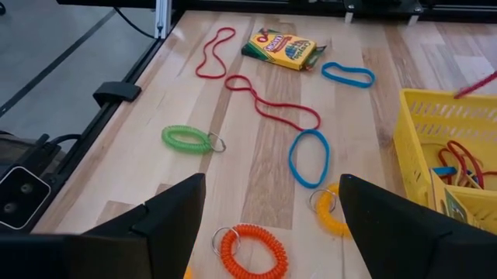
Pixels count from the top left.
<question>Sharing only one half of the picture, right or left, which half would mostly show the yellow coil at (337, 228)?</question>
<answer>right</answer>
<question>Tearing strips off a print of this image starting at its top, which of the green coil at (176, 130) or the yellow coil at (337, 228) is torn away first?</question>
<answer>the green coil</answer>
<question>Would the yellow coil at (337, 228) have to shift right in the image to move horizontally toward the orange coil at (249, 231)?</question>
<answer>no</answer>
